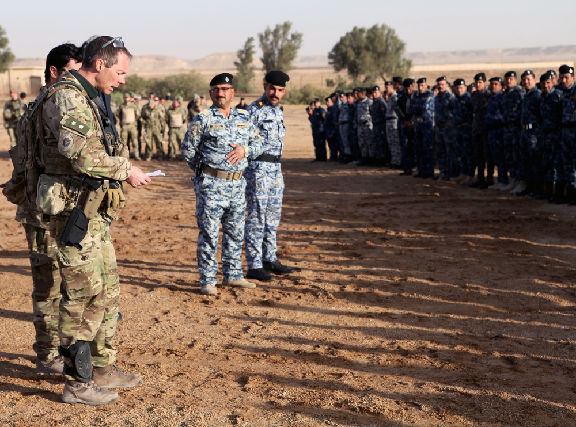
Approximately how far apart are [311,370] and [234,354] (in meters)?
0.64

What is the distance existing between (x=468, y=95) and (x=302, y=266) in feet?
22.8

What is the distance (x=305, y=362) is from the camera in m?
4.41

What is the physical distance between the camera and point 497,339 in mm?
4801

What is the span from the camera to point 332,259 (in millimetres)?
7508

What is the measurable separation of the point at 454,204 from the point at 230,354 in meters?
7.14

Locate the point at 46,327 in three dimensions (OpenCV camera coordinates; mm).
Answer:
(-1580, 747, 4188)

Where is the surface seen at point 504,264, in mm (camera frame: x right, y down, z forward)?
(2356, 555, 6977)

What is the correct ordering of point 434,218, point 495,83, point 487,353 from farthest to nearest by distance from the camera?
point 495,83 > point 434,218 > point 487,353

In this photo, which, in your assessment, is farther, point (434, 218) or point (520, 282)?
point (434, 218)

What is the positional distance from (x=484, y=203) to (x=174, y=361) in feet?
24.9

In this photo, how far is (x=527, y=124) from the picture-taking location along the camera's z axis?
10555mm

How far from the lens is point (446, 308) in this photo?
18.4 feet

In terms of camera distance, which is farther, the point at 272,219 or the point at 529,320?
the point at 272,219

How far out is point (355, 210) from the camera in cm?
1066

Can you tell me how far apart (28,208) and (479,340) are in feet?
10.8

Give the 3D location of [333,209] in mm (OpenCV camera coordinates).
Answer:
(775, -63, 10836)

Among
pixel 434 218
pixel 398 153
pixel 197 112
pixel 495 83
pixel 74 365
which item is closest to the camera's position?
pixel 74 365

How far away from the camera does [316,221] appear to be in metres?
9.83

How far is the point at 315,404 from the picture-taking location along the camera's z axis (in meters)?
3.68

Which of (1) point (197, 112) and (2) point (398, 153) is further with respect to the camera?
(1) point (197, 112)

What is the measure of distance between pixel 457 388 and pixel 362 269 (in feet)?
10.4

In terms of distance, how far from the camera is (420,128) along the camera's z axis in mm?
13711
